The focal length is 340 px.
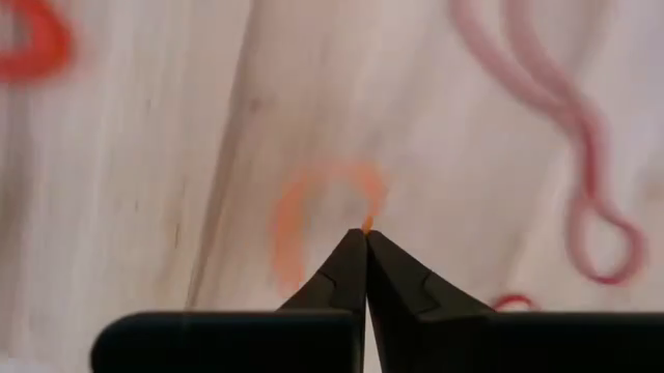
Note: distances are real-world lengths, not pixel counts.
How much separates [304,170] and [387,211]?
0.04 m

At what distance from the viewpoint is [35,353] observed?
0.452 feet

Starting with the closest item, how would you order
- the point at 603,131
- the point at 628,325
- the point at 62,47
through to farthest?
the point at 628,325 → the point at 62,47 → the point at 603,131

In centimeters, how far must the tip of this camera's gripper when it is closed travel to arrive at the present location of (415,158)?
4.9

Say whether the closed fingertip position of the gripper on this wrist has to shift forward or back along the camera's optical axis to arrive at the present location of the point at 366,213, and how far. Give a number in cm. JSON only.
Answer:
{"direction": "forward", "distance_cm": 3.1}

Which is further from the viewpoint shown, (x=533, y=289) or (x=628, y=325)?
(x=533, y=289)

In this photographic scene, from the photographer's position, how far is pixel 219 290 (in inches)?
5.52

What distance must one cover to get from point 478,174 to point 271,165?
87 millimetres

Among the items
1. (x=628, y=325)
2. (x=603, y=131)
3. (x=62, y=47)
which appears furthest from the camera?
(x=603, y=131)

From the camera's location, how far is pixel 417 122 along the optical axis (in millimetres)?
137

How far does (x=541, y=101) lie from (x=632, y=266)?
0.09 meters

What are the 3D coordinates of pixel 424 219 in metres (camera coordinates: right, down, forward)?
(0.038, 0.013, 0.143)

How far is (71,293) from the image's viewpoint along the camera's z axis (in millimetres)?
135

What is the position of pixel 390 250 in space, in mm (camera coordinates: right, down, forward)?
(15, 16, 88)

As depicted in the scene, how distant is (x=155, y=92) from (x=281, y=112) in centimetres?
4.8

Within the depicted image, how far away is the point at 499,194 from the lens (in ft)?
0.47

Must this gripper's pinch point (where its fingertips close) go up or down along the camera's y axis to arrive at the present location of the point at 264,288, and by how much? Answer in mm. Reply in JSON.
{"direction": "down", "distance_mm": 23}

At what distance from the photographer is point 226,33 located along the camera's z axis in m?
0.12

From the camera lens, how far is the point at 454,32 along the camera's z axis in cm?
13.2

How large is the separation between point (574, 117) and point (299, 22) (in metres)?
0.12

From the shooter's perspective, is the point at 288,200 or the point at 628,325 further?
the point at 288,200

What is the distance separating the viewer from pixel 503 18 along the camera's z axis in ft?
0.44

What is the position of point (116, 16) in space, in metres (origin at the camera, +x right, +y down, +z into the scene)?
(-0.079, -0.063, 0.121)

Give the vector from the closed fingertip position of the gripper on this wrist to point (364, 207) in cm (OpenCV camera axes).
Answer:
(0.2, -1.2, 3.0)

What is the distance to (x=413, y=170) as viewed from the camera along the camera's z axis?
14.0 centimetres

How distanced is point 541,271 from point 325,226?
0.10 m
